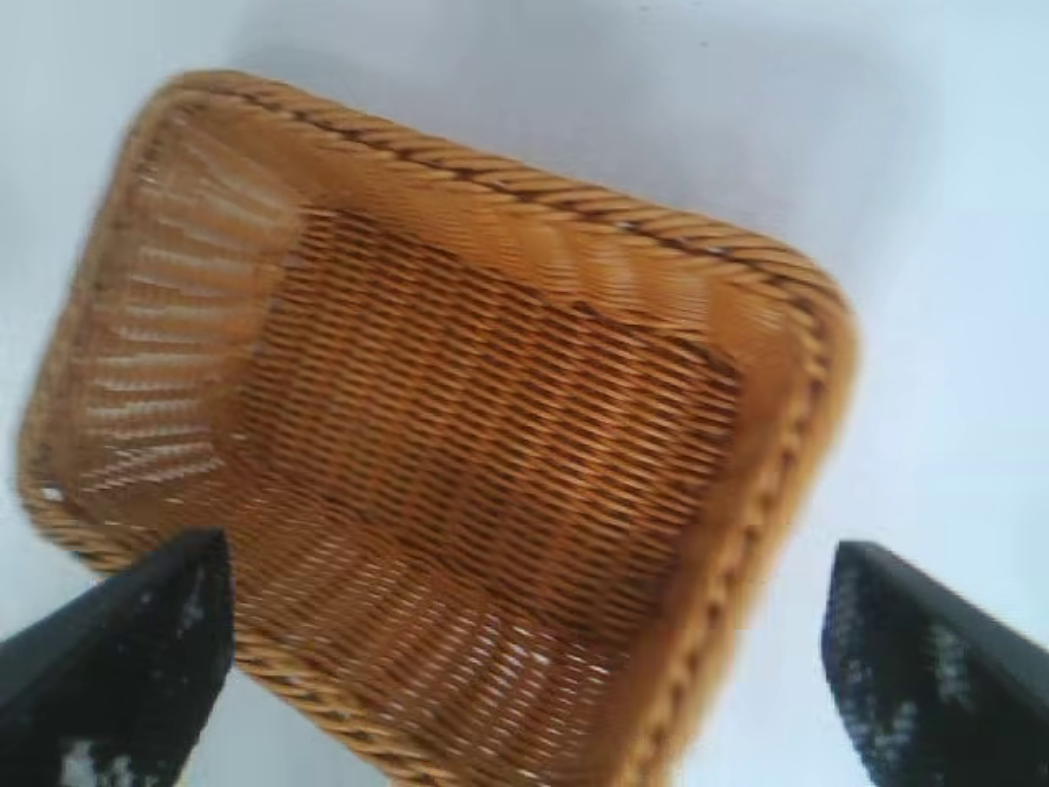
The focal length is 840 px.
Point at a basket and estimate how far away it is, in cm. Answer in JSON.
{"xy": [497, 413], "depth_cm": 32.7}
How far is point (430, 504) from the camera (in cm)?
33.5
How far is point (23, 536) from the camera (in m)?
0.422
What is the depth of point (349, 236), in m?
0.357
